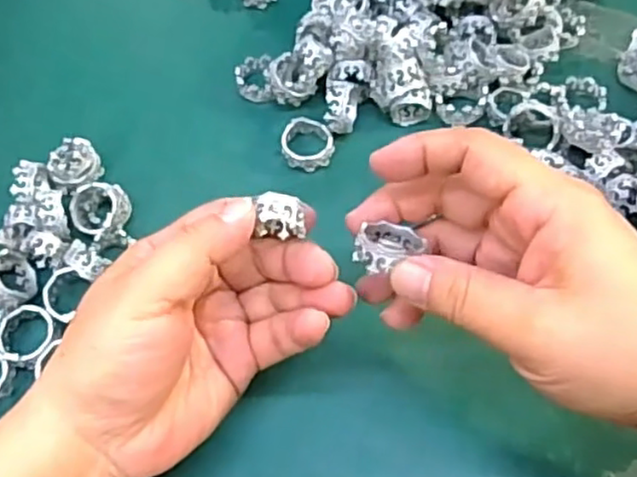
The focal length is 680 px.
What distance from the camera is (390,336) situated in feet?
1.036

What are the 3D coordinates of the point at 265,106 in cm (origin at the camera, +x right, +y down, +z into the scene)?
(-3.0, -7.6, 38.2)

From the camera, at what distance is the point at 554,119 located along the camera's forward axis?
1.133 feet

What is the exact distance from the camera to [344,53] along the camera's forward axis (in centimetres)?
35.9

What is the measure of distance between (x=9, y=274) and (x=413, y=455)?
209mm

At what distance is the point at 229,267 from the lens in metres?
0.273

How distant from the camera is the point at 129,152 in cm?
37.3

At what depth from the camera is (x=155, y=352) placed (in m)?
0.232

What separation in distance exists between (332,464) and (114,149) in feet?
0.675

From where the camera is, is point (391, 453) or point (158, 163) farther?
point (158, 163)

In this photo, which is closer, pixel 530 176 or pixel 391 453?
pixel 530 176

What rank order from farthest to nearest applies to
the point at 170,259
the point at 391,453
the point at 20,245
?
1. the point at 20,245
2. the point at 391,453
3. the point at 170,259

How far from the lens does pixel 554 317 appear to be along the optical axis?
0.216 m

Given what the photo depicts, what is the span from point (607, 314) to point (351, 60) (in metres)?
0.203

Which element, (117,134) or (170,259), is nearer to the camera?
(170,259)

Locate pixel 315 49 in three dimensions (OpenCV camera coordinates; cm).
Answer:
(-0.2, -10.1, 35.7)

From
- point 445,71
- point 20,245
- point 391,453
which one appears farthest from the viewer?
point 445,71

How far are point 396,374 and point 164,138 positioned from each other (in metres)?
0.183

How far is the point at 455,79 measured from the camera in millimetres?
365

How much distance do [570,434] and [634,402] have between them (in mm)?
87

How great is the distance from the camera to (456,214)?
0.859 feet

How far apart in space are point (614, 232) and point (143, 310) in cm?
15.5

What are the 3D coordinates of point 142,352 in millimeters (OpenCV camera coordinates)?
(-60, 38, 228)
